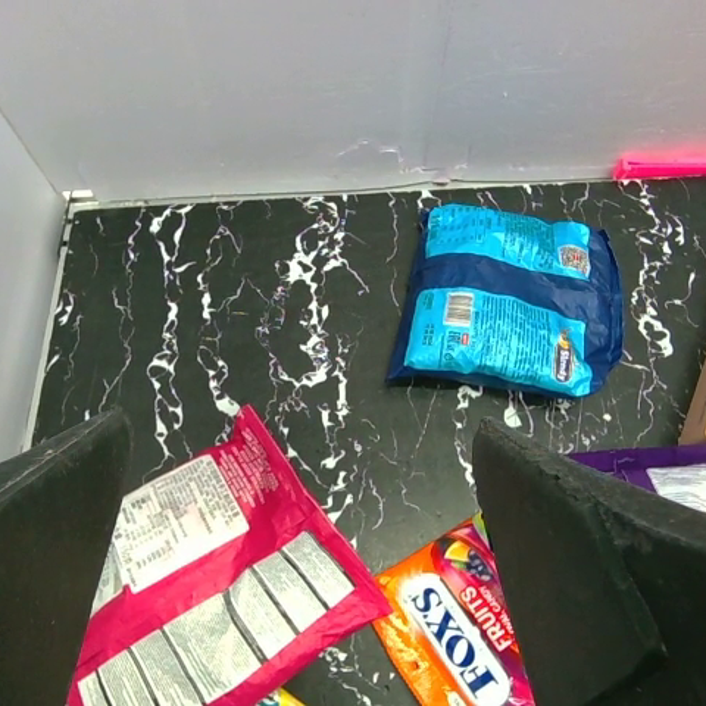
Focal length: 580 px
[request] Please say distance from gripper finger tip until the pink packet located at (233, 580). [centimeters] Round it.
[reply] I estimate 30 cm.
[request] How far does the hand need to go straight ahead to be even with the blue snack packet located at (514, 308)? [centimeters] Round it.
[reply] 26 cm in the pointing direction.
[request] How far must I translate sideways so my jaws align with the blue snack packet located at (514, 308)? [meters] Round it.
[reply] I'd say 0.17 m right.
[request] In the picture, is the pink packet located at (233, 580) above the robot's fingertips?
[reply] No.
